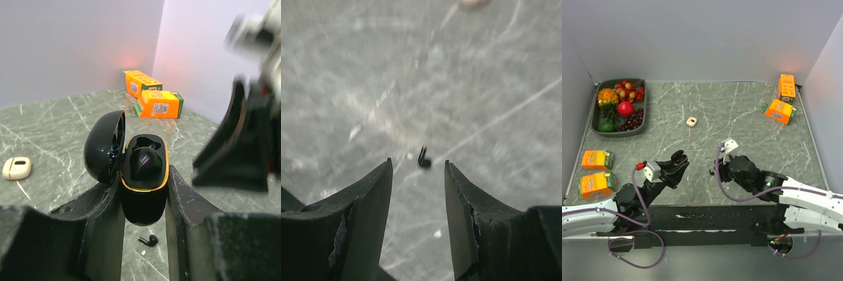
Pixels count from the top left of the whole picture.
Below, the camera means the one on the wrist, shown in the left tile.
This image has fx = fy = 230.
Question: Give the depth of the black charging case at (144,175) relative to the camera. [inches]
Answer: 4.1 in.

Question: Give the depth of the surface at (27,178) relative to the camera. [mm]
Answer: 450 mm.

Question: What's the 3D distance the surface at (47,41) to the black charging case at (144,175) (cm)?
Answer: 68.6 cm.

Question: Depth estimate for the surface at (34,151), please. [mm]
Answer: 520 mm.

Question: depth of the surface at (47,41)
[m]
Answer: 0.665 m.

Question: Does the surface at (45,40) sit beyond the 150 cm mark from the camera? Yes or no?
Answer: No.

